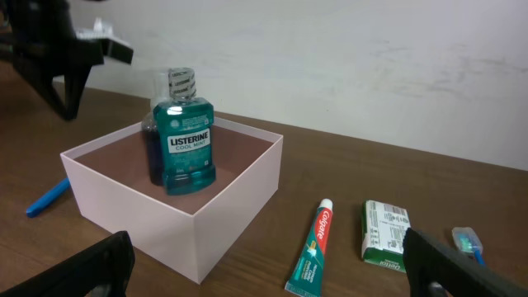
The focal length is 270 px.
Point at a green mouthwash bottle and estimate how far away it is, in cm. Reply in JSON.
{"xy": [184, 116], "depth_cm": 33.4}
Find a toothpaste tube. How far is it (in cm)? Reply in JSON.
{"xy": [303, 285], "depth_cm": 26.3}
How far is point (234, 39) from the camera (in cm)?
60.3
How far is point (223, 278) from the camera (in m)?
0.276
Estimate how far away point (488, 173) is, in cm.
50.0
